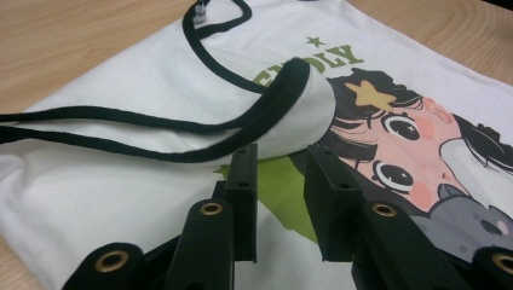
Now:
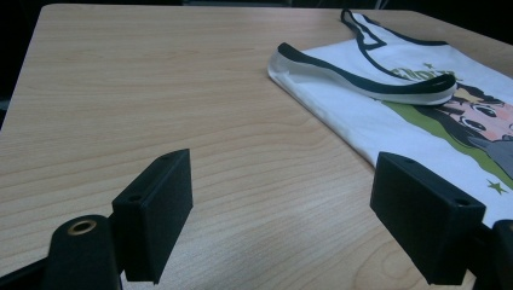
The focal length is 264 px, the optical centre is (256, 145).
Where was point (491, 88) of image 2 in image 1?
[401, 68]
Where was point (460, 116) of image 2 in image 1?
[373, 162]
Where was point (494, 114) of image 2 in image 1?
[415, 131]
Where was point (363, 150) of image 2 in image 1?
out of view
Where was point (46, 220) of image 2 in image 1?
out of view
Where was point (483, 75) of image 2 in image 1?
[385, 42]
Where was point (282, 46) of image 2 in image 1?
out of view
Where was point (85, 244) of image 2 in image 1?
on the gripper
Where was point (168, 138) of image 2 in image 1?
out of view
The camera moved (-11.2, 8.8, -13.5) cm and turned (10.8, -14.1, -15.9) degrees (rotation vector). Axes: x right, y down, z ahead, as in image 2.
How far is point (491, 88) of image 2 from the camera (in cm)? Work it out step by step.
In image 1: (401, 68)
Lens distortion: small
Without the rotation = (401, 68) rotated by (-10.8, 14.1, 15.9) degrees = (508, 169)
Disparity in y = 169 - 88 = 81 px
Pixels from centre = 169 - 145 = 24 px
Depth = (focal length * move down - pixels from centre * move ahead) / disparity = (264 * 8.8 - 24 * (-13.5)) / 81 = (2323.2 - (-324)) / 81 = 2647.2 / 81 = 32.7 cm
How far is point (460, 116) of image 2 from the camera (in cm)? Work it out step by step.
In image 1: (373, 162)
Lens distortion: small
Without the rotation = (373, 162) rotated by (-10.8, 14.1, 15.9) degrees = (450, 269)
Disparity in y = 269 - 116 = 153 px
Pixels from centre = 269 - 145 = 124 px
Depth = (focal length * move down - pixels from centre * move ahead) / disparity = (264 * 8.8 - 124 * (-13.5)) / 153 = (2323.2 - (-1674)) / 153 = 3997.2 / 153 = 26.1 cm
